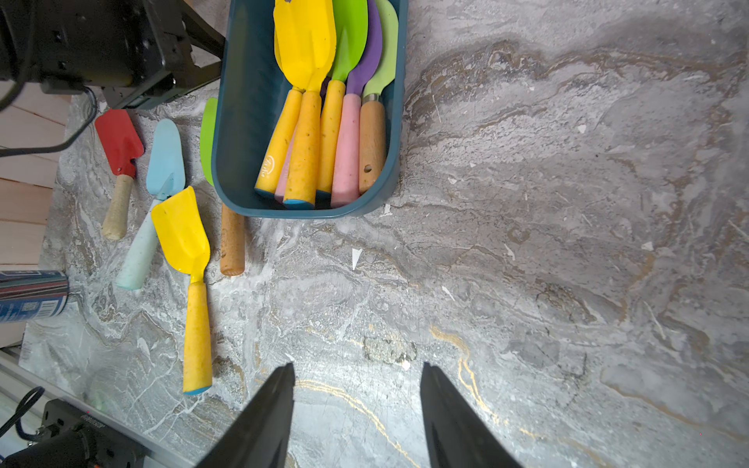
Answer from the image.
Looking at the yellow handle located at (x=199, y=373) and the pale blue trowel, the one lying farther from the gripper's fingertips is the pale blue trowel.
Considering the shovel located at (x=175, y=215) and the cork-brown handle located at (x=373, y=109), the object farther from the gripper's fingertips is the shovel.
